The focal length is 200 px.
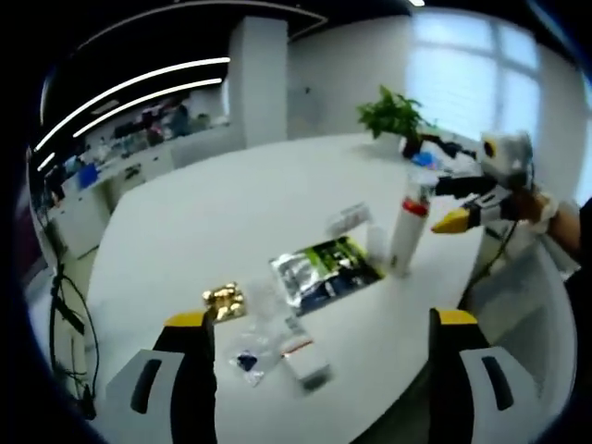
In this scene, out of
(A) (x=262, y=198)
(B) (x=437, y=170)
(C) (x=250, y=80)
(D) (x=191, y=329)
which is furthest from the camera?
(C) (x=250, y=80)

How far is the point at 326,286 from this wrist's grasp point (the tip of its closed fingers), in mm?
163

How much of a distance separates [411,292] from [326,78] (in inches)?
120.04

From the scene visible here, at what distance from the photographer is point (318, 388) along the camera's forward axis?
0.536ft

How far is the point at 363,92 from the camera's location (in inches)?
80.07

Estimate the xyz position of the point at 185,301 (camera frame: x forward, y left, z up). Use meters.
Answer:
(0.244, 0.206, -0.116)

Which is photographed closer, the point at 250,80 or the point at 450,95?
the point at 450,95

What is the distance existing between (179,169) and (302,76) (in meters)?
2.841

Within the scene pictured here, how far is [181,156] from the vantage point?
91.8 centimetres

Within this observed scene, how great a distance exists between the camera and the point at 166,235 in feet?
1.226

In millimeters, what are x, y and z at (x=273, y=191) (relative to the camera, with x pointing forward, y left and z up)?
(543, 121, 102)

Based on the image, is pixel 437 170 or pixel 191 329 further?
pixel 437 170

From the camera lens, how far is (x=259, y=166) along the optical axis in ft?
2.420

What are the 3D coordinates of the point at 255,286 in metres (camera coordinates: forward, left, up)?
(0.267, 0.087, -0.085)

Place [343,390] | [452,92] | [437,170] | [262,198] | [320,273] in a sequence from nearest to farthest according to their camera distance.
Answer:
[343,390] → [320,273] → [262,198] → [437,170] → [452,92]

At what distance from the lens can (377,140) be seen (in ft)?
2.975

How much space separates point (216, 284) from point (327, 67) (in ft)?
10.178

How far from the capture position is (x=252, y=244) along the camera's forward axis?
0.360 metres

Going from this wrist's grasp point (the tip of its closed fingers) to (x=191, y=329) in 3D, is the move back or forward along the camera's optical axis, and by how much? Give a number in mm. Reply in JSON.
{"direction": "back", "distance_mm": 55}

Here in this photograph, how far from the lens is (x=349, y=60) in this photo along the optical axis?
6.255ft

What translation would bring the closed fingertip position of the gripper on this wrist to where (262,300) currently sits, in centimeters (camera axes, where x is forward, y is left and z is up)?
(11.8, 6.9, -4.6)

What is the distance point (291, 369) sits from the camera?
0.527 feet

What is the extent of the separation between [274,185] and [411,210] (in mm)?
445

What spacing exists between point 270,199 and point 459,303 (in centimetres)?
48.8

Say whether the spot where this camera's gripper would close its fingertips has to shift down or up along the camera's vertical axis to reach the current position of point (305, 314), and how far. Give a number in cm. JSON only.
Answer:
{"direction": "down", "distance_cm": 6.7}

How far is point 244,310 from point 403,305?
230mm
